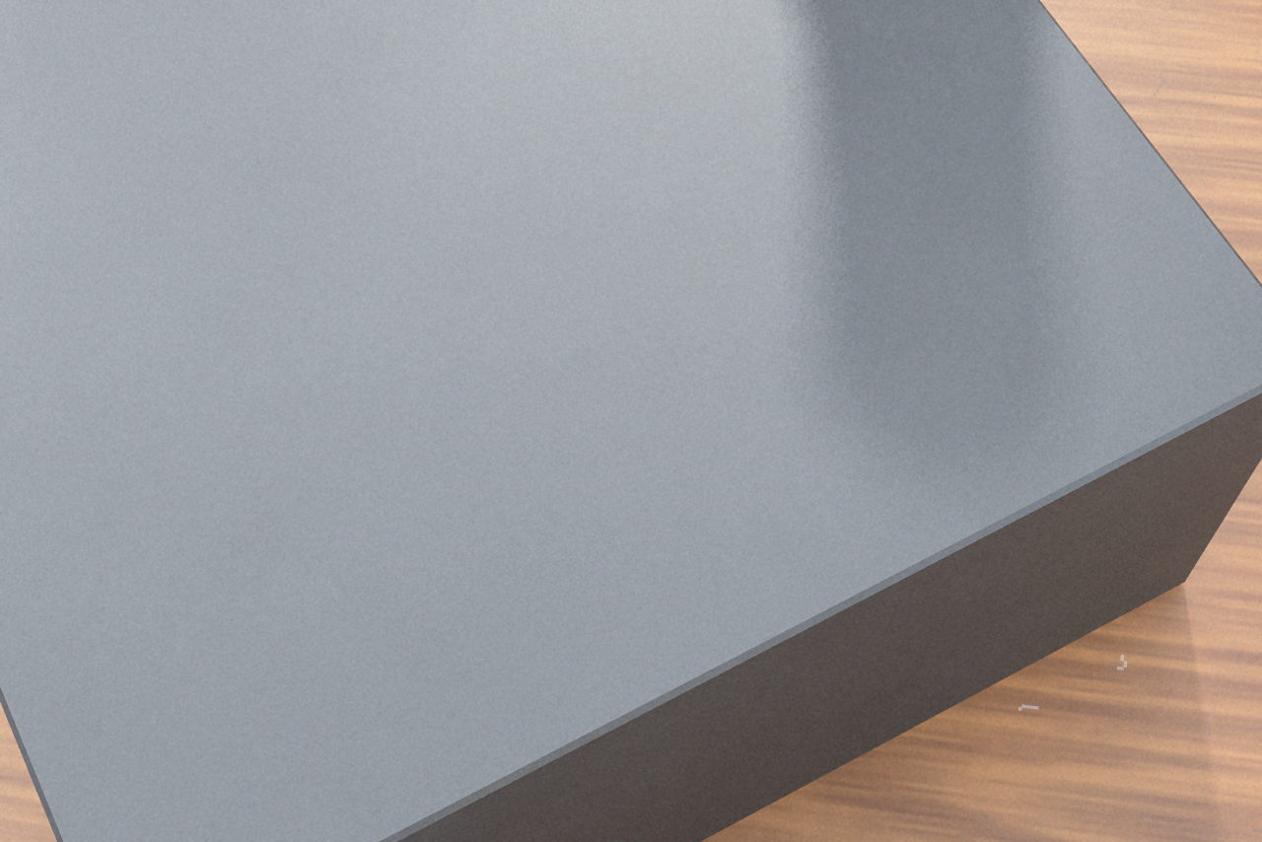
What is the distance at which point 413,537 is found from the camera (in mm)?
253

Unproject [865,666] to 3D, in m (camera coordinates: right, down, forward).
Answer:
(0.032, 0.034, 0.276)

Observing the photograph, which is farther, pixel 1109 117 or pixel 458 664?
pixel 1109 117

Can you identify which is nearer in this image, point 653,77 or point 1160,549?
point 653,77

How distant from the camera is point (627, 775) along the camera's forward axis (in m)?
0.262

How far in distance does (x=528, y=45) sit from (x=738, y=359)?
59 millimetres

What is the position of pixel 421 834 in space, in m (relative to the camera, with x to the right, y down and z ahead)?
(-0.025, 0.050, 0.239)

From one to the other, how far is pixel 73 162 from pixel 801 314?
0.104m

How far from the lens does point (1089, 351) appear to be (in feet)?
0.861

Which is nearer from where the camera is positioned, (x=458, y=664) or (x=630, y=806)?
(x=458, y=664)

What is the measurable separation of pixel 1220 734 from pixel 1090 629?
26 millimetres

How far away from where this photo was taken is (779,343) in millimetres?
264

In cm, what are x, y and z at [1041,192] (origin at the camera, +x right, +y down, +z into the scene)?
(5.6, -3.1, 27.3)

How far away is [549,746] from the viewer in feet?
0.789

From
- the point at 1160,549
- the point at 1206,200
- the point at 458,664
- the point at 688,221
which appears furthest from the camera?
the point at 1206,200

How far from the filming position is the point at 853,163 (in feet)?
0.906

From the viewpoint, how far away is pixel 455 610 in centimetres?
24.8

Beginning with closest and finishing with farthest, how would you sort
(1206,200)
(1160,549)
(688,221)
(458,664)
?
(458,664)
(688,221)
(1160,549)
(1206,200)

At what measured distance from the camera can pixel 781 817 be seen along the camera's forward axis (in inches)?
12.50

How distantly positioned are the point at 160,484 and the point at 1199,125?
0.213 metres

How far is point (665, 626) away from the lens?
0.247 meters
